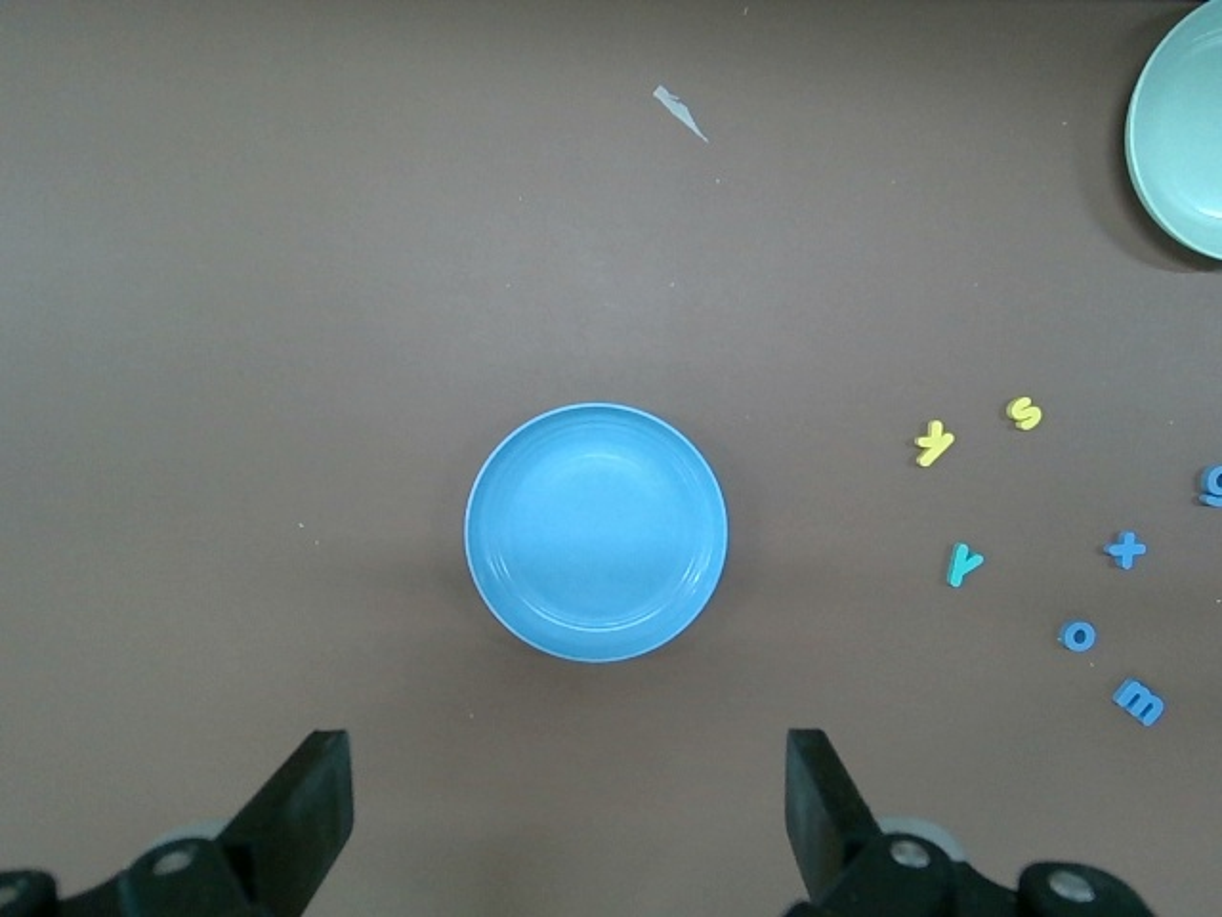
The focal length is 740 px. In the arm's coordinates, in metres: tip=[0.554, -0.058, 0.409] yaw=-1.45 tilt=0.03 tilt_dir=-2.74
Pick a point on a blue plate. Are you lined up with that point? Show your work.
Blue plate: pixel (596, 533)
Spot straight below the gripper: (599, 485)
Error right in the image ≈ -0.003 m
Error up in the image ≈ -0.038 m
Image right, in the arm's axes = (cos(yaw), sin(yaw)) = (cos(-1.45), sin(-1.45)) = (0.121, -0.993)
Image up, in the arm's axes = (-sin(yaw), cos(yaw)) = (0.993, 0.121)
Move = error right × image right + error up × image up = -0.003 × (0.121, -0.993) + (-0.038) × (0.993, 0.121) = (-0.038, -0.002) m
New position = tip + move = (0.554, -0.058) + (-0.038, -0.002) = (0.516, -0.060) m
Distance to move = √((-0.038)² + (-0.002)²) = 0.038 m
Lined up (within 0.02 m)? 0.038 ≥ 0.02, so no
